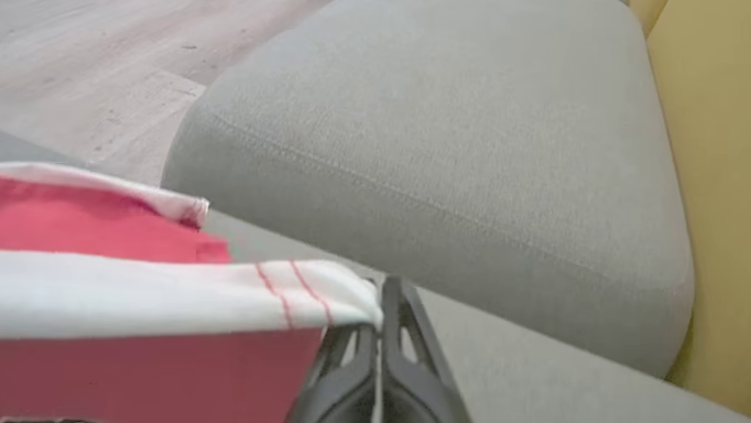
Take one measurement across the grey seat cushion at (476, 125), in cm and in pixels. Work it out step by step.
Actual size ≈ 50.8 cm
Opposite edges: (265, 45), (680, 203)
Apparent size = √((680 - 265)² + (203 - 45)²) = 444 px
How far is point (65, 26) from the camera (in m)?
1.270
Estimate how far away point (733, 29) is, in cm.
77.8
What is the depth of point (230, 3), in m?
1.591
